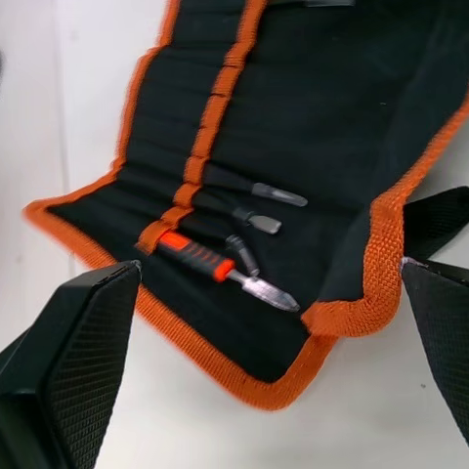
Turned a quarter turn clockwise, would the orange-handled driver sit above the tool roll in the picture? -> Yes
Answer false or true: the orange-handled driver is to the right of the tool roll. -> False
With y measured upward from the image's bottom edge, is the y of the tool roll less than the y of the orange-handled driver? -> No
